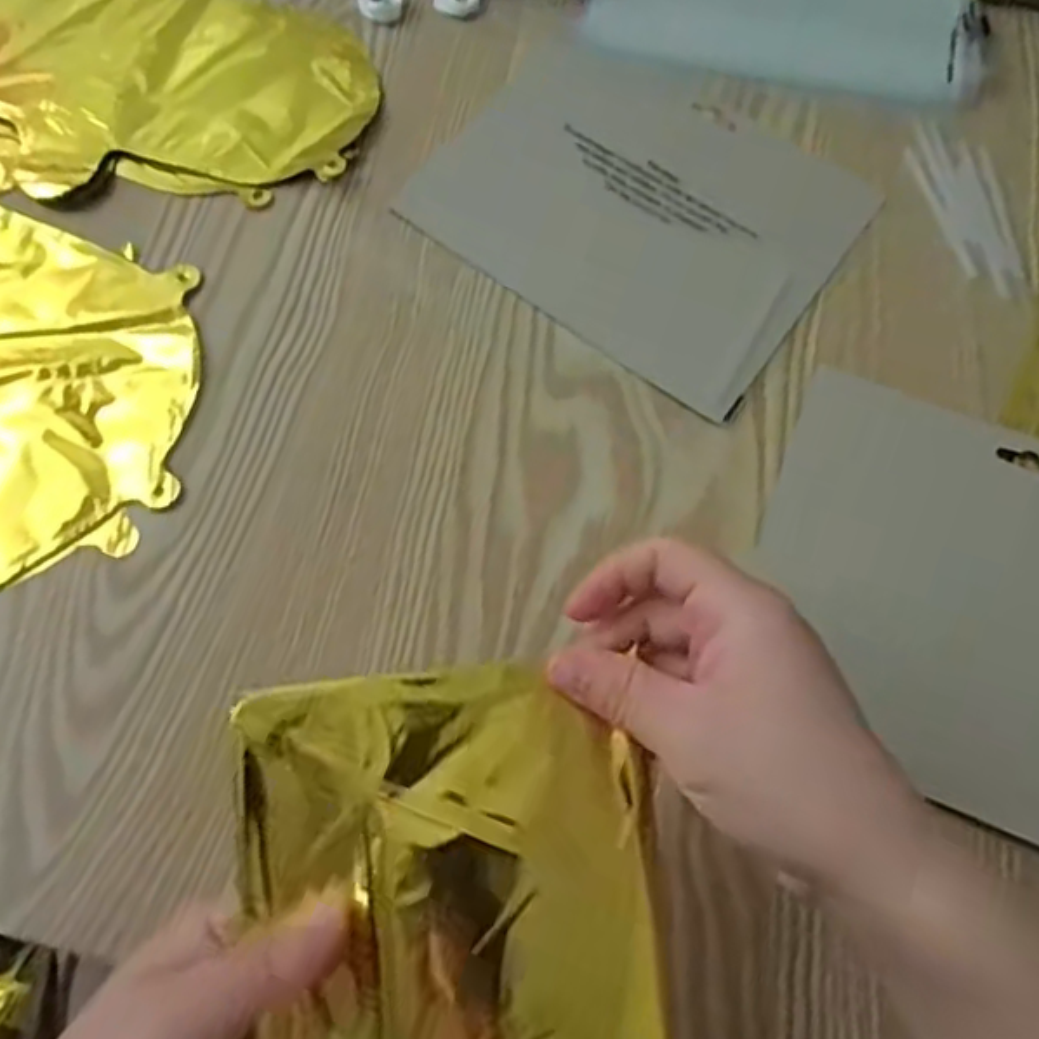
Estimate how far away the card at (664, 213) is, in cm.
48.7
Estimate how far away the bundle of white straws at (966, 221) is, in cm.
49.0
